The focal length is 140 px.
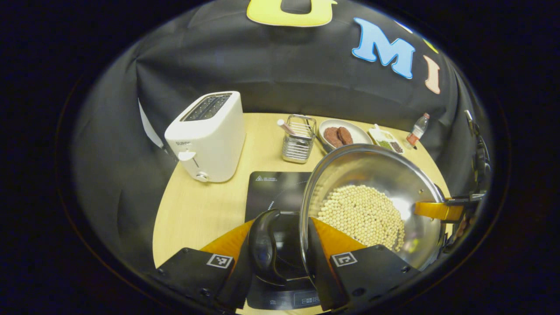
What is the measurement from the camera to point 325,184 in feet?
0.643

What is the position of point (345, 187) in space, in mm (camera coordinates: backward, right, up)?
(-219, 115, -55)

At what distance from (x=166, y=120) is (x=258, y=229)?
0.668m

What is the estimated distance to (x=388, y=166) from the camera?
0.202 metres

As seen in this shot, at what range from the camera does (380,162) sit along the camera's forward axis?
20.4cm

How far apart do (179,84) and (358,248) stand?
2.161 ft

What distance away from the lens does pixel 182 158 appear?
0.207 m

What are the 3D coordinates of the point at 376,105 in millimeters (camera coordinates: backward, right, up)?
(-489, 451, 290)

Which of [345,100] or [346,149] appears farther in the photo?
[345,100]

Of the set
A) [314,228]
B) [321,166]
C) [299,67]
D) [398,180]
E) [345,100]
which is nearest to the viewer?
[314,228]

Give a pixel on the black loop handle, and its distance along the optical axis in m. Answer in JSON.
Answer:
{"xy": [264, 247], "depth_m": 0.093}

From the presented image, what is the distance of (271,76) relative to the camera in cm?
40.2

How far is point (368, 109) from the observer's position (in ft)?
1.686

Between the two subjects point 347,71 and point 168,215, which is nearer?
point 168,215

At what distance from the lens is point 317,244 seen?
86 millimetres

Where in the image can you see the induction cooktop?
[274, 190]

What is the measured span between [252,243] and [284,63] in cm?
52.3

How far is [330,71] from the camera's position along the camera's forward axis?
0.388 m

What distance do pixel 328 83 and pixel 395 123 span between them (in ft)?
1.637
